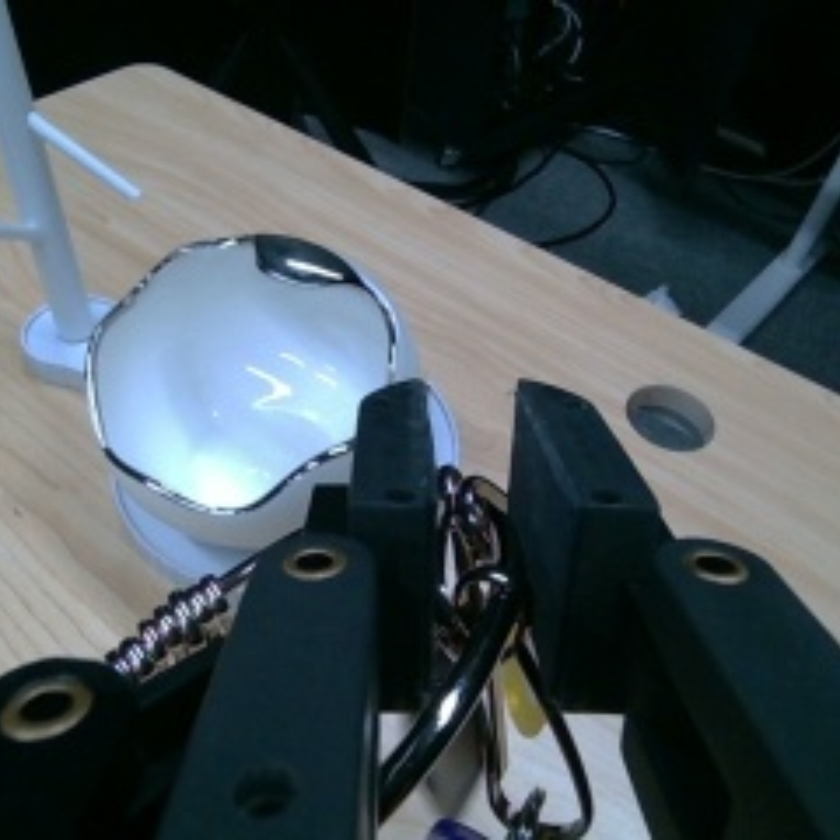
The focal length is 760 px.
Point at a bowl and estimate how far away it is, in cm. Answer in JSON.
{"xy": [253, 341], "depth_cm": 36.1}
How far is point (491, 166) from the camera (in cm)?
176.0
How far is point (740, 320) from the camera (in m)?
1.45
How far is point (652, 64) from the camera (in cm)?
164.4
